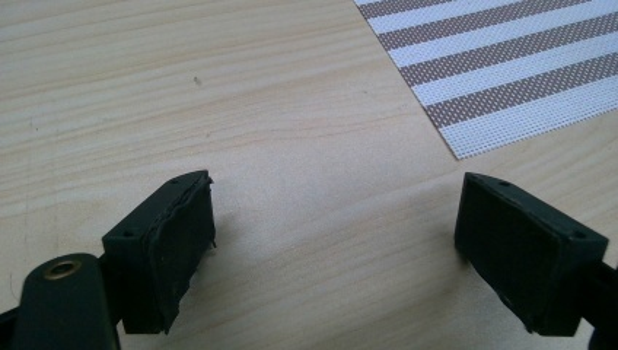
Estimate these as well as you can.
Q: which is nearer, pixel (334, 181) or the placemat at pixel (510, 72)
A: pixel (334, 181)
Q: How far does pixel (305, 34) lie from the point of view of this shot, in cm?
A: 14.6
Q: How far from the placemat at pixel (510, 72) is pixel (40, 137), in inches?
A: 7.6
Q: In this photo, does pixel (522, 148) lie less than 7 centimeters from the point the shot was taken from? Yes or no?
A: no
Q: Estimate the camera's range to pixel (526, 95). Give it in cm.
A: 12.9
